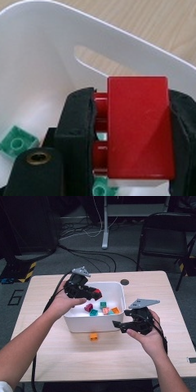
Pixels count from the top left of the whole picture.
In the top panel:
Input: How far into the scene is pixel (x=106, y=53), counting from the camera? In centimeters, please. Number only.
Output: 25.2
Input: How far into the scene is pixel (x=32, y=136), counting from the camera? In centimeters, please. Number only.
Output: 30.2
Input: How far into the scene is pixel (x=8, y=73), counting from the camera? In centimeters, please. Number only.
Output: 27.0
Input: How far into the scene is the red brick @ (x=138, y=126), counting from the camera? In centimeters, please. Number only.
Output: 9.1
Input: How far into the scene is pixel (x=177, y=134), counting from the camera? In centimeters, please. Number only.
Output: 8.2
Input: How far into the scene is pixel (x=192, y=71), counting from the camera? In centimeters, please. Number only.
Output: 21.4
